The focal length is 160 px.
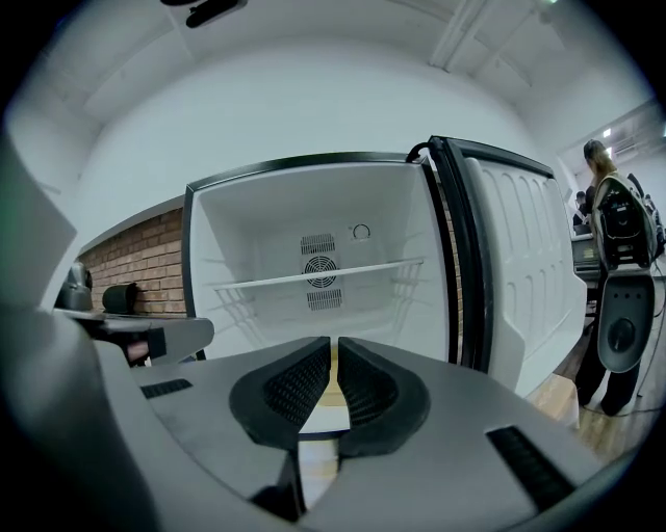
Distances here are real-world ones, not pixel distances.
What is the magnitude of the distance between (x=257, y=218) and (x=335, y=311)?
0.308 meters

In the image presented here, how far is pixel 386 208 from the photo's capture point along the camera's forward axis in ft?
1.144

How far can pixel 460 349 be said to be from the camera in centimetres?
19.6

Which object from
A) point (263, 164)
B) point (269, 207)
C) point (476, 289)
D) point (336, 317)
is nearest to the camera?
point (476, 289)

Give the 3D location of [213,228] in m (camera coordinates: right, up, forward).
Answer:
(-0.221, 0.062, 0.245)

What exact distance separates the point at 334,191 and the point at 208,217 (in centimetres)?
23.5

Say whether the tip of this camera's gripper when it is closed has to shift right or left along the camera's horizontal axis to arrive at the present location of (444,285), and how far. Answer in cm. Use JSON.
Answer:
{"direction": "right", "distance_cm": 17.8}

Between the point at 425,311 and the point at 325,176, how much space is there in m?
0.292

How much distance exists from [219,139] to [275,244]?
0.628 meters

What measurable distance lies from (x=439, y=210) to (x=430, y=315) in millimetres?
178

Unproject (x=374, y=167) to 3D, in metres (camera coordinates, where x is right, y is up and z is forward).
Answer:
(0.063, 0.149, 0.224)

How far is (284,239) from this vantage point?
0.418m

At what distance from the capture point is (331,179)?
242 mm

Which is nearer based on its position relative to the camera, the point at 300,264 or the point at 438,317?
the point at 438,317

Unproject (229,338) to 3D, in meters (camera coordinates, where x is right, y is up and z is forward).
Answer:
(-0.197, -0.144, 0.248)

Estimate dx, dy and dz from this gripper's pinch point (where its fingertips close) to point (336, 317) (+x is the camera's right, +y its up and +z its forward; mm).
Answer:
(13, -99, 308)

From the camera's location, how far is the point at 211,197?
0.216 m

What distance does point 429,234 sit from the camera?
0.229 m

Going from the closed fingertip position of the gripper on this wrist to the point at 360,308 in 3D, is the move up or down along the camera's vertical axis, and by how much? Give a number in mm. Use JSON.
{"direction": "down", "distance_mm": 74}

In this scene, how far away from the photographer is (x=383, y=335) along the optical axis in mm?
414

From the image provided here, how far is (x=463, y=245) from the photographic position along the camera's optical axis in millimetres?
178

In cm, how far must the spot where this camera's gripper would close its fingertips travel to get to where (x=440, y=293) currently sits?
20.6

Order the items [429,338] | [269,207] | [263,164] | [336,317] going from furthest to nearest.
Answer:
[336,317] > [269,207] > [429,338] > [263,164]

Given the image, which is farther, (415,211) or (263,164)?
(415,211)

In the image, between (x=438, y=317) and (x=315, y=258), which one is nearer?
(x=438, y=317)

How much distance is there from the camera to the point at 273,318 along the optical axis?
40.4 centimetres

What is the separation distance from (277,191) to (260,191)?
28 millimetres
